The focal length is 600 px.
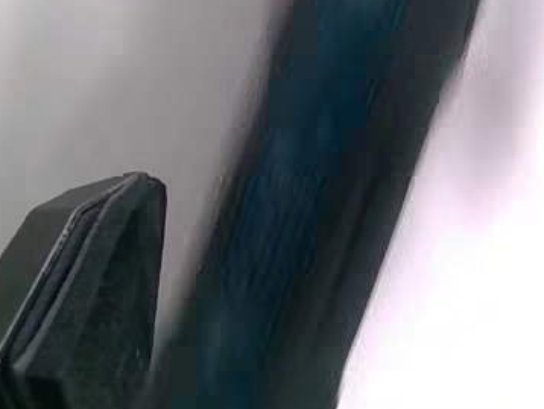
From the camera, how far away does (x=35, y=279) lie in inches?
2.64

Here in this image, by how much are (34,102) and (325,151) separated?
6.8 cm

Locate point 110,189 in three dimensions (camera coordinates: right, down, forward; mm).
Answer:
(-22, -2, 82)

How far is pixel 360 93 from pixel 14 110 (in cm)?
7.7

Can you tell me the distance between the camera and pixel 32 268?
68mm

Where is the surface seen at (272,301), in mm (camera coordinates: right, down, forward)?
(0, 16, 99)

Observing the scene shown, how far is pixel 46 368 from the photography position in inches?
2.43

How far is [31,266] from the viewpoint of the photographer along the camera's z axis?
6.8 centimetres

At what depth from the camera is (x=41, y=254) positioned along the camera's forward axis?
0.069 meters

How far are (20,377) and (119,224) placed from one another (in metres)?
0.023

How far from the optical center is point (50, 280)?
6.8 centimetres

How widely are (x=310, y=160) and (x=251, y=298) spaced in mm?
25

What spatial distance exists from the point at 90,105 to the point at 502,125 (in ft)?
0.275

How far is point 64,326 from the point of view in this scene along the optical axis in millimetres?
65

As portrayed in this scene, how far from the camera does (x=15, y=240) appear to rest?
0.235 feet

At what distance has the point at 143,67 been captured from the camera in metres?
0.124

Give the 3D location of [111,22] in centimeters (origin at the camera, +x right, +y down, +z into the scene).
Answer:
(-3.3, -3.8, 12.4)

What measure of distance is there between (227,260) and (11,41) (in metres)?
0.069
